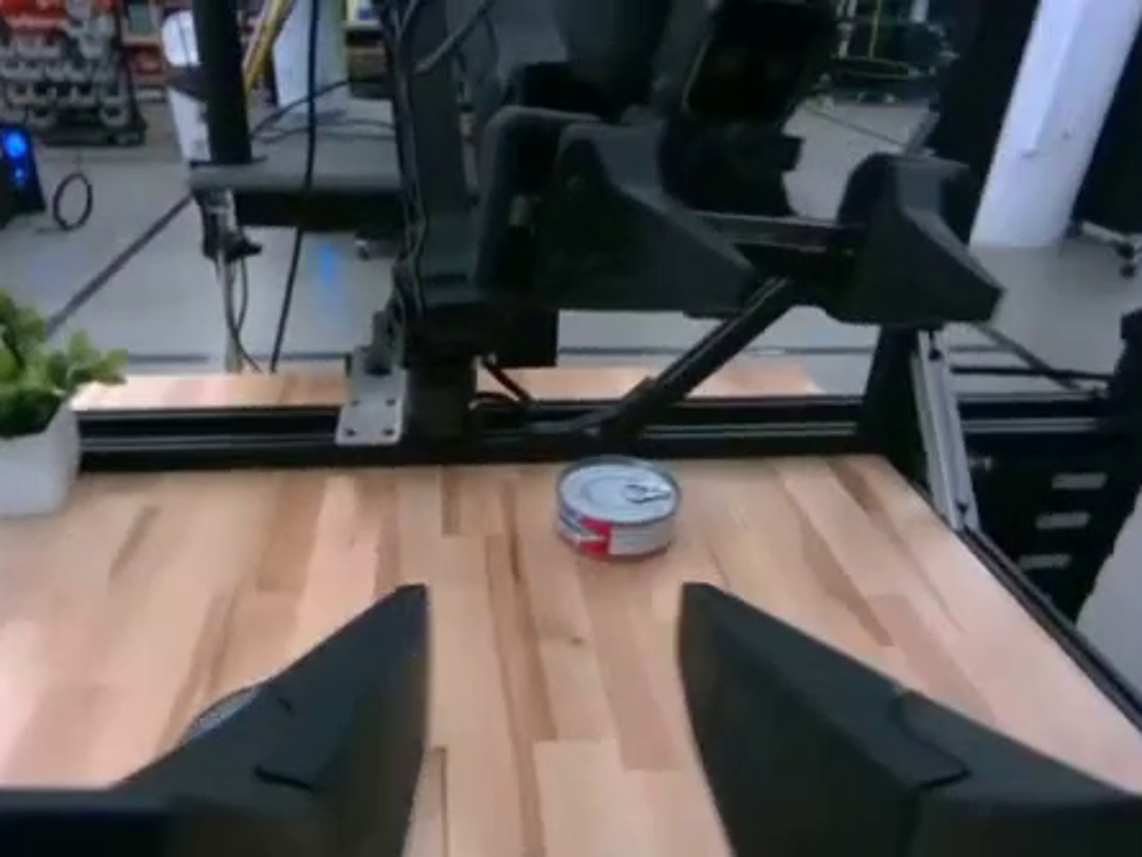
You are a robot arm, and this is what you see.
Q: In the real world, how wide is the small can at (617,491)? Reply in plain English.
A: Measured across, the small can at (617,491) comes to 7.7 cm.
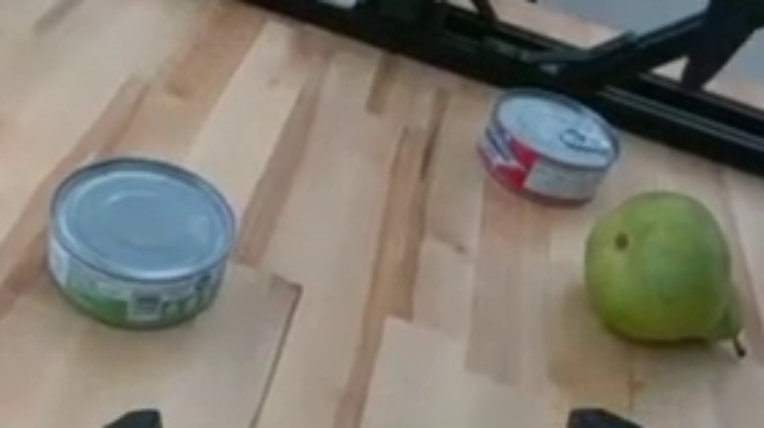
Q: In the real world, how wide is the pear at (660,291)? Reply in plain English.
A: Measured across, the pear at (660,291) comes to 7.0 cm.
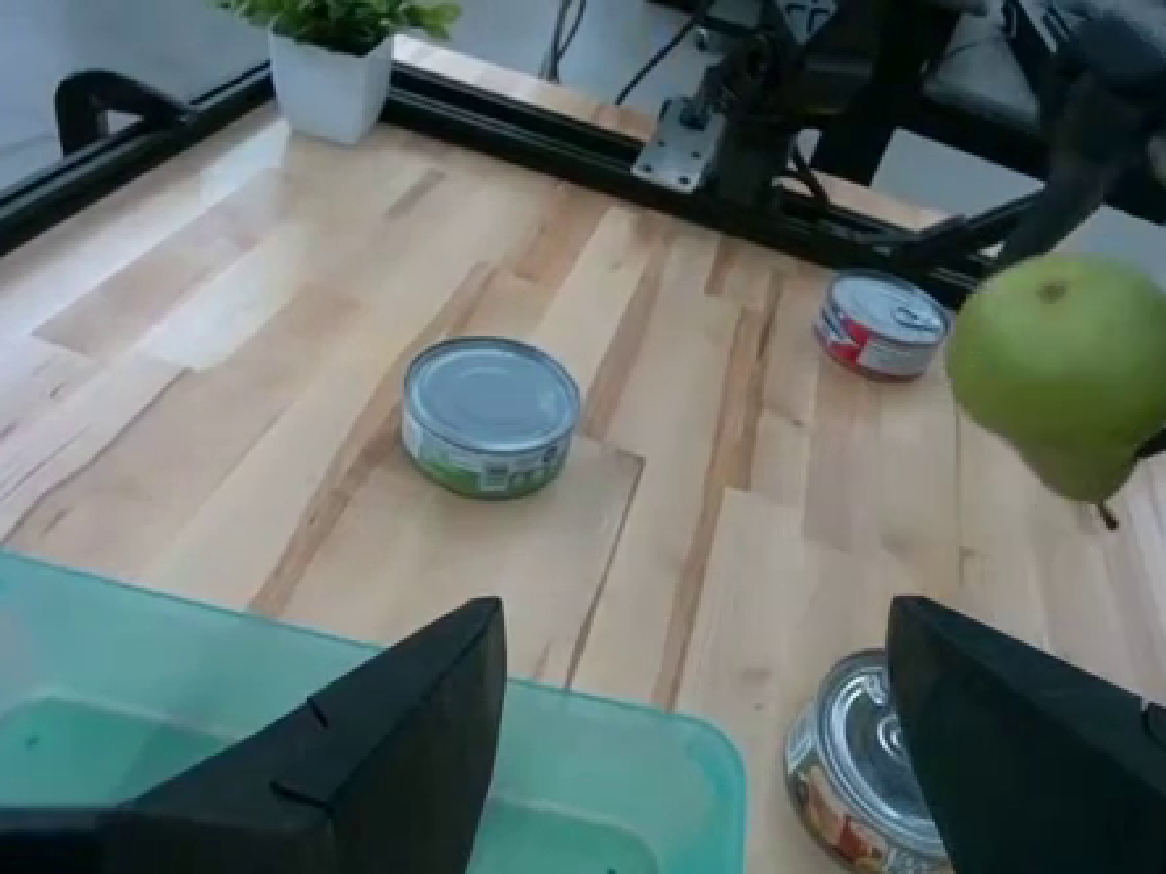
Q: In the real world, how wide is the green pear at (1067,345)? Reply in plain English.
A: Measured across, the green pear at (1067,345) comes to 7.4 cm.
